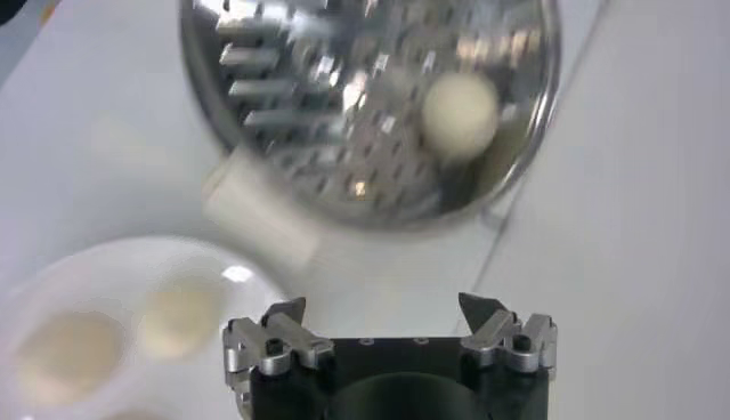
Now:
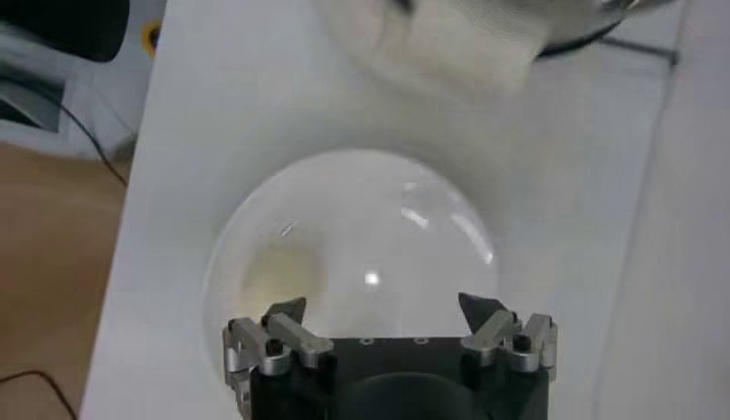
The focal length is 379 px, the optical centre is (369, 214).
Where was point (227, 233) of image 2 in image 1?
[28, 289]
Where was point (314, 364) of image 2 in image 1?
on the gripper
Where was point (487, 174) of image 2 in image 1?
[327, 276]
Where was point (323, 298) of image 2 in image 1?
[125, 369]
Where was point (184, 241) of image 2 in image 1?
out of view
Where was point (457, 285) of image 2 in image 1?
hidden
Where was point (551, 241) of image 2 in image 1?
hidden
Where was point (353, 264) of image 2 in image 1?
[168, 339]
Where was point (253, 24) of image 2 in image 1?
[127, 88]
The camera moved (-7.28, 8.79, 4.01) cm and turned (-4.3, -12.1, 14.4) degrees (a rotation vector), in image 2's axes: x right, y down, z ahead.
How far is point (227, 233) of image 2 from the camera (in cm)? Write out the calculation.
Same point in image 1: (28, 289)
Lens distortion: small
With the camera's turn undone = (28, 289) rotated by (4.3, 12.1, -14.4) degrees = (175, 312)
Shift in y = 312 - 233 = 79 px
Pixels from centre = 312 - 214 = 98 px
Depth = (focal length * move down - pixels from centre * move ahead) / shift = (379 * 8.79 - 98 * 4.01) / 79 = (3331.41 - 392.98) / 79 = 2938.43 / 79 = 37.2 cm
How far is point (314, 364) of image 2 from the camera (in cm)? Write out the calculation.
Same point in image 1: it moves with the camera, so can't triangulate
Depth: about 14.8 cm
